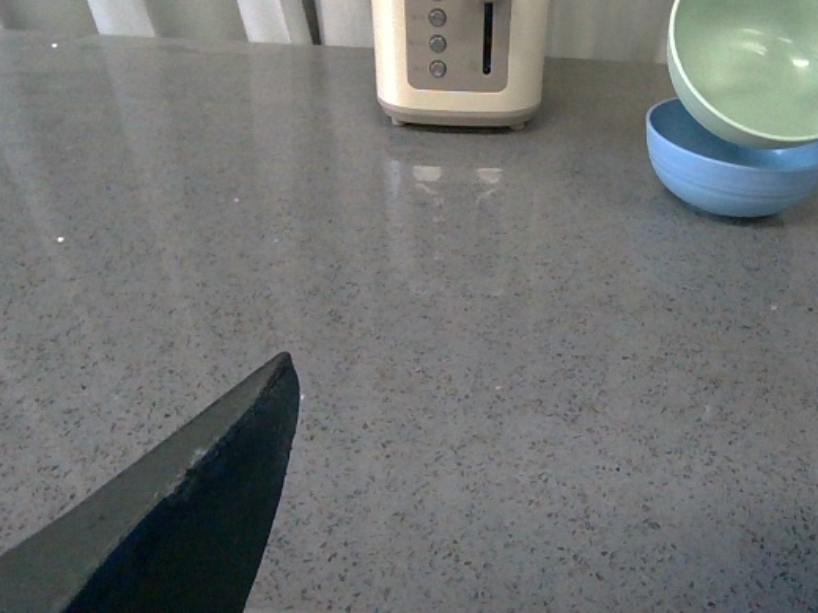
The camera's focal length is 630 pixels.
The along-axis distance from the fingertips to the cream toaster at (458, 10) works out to 44.5 cm.
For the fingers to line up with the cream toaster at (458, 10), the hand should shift 3.7 cm to the left.
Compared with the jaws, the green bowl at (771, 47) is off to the right.
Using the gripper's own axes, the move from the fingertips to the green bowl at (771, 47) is 19.8 cm to the right, 3.6 cm down and 39.8 cm forward.
